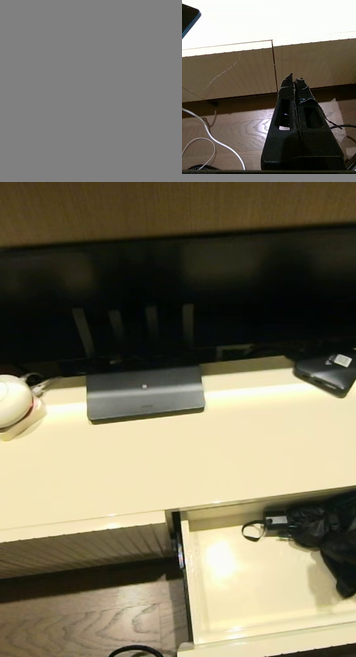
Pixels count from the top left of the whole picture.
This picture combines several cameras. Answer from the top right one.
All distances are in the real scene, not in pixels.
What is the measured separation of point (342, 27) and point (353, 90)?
0.50 meters

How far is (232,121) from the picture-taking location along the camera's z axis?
2.560 ft

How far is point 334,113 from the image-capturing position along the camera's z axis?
2.414ft

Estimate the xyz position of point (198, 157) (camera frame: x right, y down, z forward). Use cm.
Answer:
(-33.0, 33.0, 76.1)

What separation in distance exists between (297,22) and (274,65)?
126mm

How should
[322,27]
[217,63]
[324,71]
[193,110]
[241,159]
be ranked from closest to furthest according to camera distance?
[322,27]
[217,63]
[324,71]
[241,159]
[193,110]

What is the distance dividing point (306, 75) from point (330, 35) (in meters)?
0.19

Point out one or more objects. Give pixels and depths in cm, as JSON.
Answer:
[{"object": "closed ribbed panels", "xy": [224, 70], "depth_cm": 44.4}]

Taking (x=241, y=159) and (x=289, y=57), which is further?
(x=241, y=159)

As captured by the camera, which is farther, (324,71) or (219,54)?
(324,71)

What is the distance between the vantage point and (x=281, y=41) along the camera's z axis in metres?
0.36

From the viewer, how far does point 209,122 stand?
0.80 metres

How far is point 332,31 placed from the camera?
1.182ft

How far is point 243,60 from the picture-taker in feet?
1.32

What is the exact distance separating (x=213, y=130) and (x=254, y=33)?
57.7 centimetres

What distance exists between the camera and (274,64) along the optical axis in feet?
1.44

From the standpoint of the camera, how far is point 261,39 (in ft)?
1.21

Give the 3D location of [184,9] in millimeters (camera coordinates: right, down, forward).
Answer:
(-208, -192, 409)
